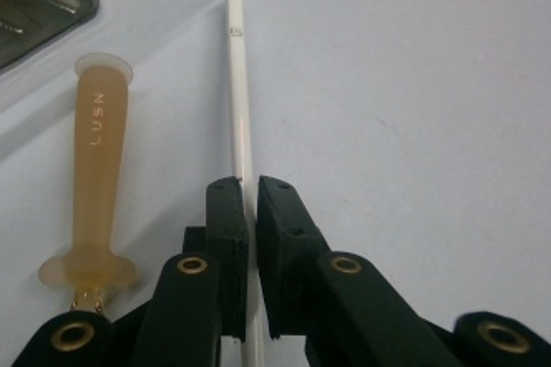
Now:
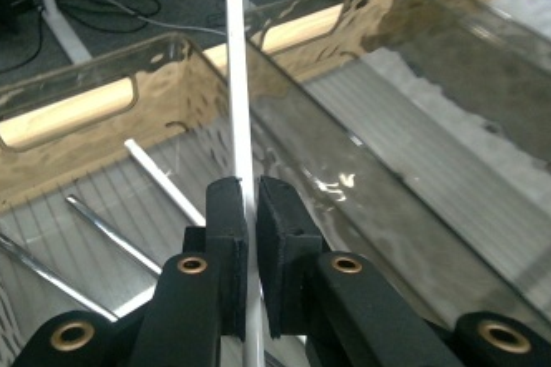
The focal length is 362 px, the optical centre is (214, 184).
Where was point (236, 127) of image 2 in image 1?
moved
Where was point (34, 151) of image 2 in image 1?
out of view
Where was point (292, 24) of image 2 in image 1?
out of view
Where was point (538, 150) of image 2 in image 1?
out of view
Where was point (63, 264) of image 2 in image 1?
out of view
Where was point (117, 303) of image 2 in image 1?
out of view
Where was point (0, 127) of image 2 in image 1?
out of view
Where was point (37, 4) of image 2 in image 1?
out of view
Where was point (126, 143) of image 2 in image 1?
out of view
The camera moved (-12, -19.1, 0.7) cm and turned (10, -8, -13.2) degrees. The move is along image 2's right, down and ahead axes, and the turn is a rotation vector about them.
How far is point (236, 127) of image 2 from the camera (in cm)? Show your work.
In image 1: it moved, so can't triangulate
Depth by eye ≈ 12.0 cm
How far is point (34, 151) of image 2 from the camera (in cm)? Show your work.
In image 1: out of view, so can't triangulate
Depth by eye ≈ 22.1 cm
